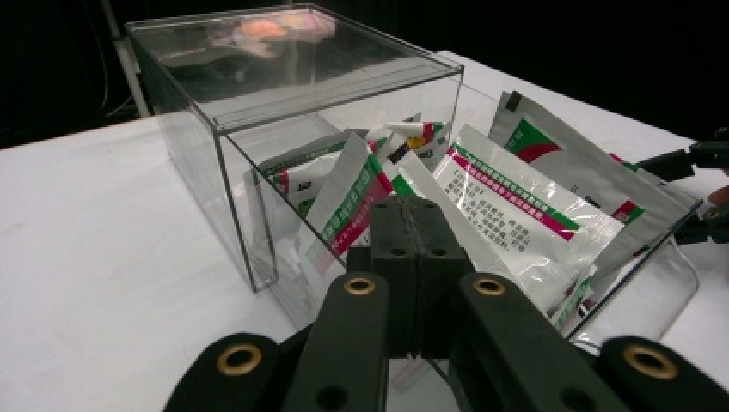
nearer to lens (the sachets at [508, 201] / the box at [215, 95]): the sachets
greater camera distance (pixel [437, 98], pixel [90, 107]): pixel [90, 107]
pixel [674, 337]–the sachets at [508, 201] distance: 164 mm
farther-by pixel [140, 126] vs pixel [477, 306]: 308 mm
